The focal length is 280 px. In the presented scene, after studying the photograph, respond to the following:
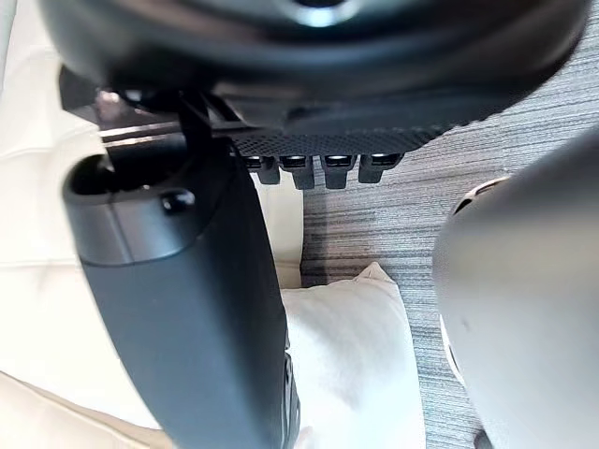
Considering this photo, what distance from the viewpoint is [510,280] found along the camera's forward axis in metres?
0.078

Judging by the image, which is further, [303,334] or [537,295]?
[303,334]

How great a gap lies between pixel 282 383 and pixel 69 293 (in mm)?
443

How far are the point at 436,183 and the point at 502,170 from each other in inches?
4.48

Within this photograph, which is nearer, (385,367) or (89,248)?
(89,248)

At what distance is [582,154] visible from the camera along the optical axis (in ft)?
0.211

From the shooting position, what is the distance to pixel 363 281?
19.69 inches

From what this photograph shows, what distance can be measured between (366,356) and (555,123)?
534 mm

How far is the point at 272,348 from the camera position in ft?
0.237

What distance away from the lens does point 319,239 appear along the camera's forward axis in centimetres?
67.4

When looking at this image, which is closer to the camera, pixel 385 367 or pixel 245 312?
pixel 245 312

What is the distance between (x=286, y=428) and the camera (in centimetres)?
8.0

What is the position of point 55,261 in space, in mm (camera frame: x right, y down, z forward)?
(-360, 47, 404)

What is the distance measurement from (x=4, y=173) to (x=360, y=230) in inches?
27.44

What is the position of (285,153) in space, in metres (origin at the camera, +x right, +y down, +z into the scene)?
(-0.006, -0.022, 0.084)

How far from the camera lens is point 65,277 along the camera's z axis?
0.391 meters

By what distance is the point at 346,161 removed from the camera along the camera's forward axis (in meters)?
0.097

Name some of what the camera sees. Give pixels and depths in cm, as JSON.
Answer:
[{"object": "white cushion", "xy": [351, 355], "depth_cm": 32.5}]
